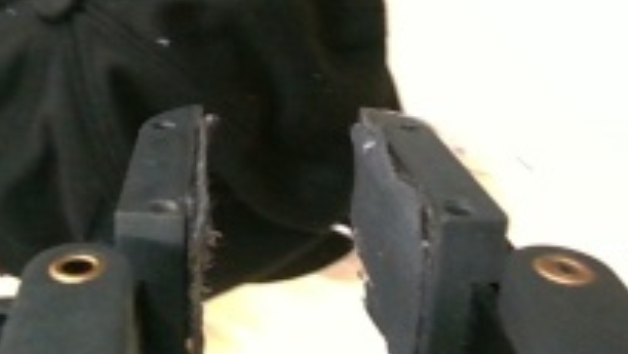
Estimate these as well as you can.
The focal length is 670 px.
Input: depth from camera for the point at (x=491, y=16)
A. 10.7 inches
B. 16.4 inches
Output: B.
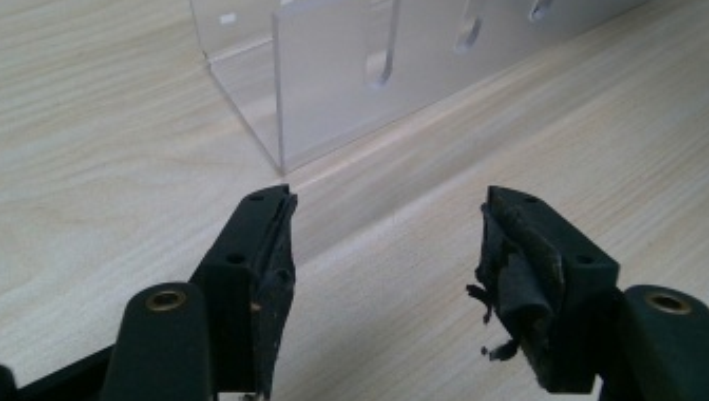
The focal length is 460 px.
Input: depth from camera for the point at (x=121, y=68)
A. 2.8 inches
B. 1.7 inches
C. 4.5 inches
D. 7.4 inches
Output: D.
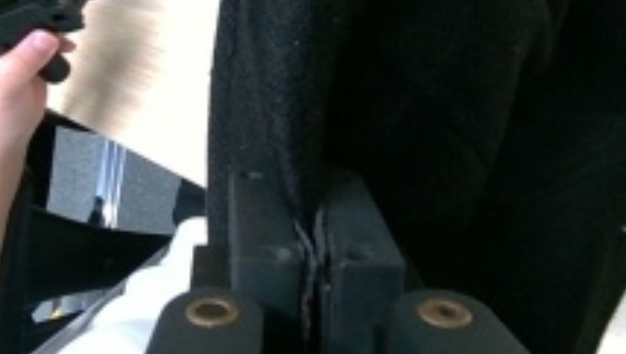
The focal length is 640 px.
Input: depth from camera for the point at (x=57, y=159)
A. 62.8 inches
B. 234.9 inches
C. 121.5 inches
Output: A.
